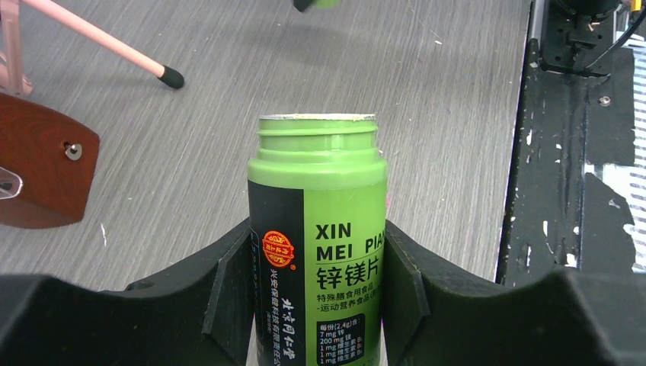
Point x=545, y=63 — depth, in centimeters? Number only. 35.9
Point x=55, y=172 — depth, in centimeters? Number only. 30.9
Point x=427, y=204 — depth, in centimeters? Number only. 32.0
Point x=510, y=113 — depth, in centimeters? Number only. 34.9
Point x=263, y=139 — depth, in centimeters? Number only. 10.0
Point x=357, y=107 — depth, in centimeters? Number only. 36.2
